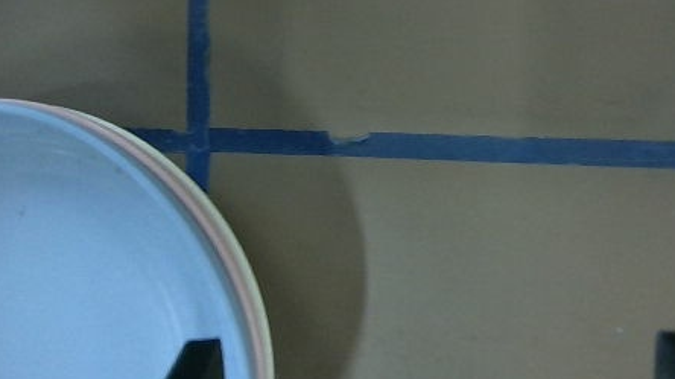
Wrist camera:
quick check: the light blue plate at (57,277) left or right of the tool tip
=> I'm going with left.
How far must the end effector move forward until its tips are level with the light blue plate?
=> It's 13.0 centimetres.
